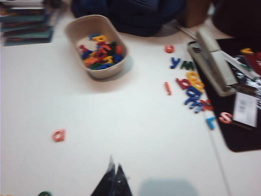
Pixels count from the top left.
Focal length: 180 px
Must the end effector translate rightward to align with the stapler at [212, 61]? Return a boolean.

True

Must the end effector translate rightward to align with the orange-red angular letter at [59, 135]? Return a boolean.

False

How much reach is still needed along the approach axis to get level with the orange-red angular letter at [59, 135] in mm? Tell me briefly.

201 millimetres ahead.

